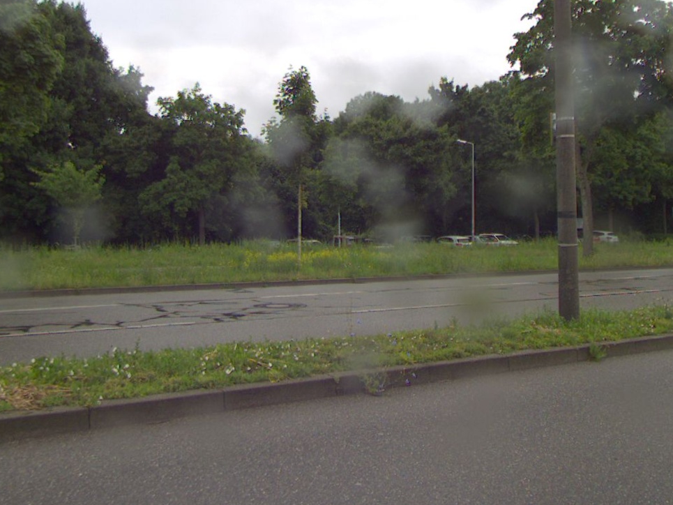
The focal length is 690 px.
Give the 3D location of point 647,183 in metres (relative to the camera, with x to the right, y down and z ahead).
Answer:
(31.82, -6.91, 72.43)

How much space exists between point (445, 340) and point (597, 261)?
72.9 feet

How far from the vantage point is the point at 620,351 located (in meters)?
7.66

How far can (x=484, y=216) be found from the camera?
68.4 metres

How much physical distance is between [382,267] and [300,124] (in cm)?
496

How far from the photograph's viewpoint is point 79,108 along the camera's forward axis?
37.9 meters

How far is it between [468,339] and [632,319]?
2690mm

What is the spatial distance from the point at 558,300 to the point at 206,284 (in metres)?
11.3

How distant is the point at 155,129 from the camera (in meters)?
39.0

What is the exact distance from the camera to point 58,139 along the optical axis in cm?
3670

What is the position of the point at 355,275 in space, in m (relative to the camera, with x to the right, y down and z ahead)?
(0.54, 0.64, 20.71)

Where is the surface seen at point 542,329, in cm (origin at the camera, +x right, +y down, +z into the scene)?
(223, 80, 768)

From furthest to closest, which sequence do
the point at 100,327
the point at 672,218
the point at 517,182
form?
the point at 672,218 > the point at 517,182 > the point at 100,327

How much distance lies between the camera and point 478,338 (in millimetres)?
7077

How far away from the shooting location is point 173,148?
134ft

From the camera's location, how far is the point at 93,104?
3936 centimetres

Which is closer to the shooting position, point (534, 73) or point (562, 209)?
point (562, 209)

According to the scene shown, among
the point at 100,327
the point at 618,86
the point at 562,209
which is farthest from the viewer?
the point at 618,86

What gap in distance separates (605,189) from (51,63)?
177 feet

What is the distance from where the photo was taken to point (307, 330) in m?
7.06

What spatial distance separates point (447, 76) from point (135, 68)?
2687cm

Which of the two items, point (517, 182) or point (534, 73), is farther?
point (517, 182)

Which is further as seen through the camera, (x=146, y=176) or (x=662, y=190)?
(x=662, y=190)
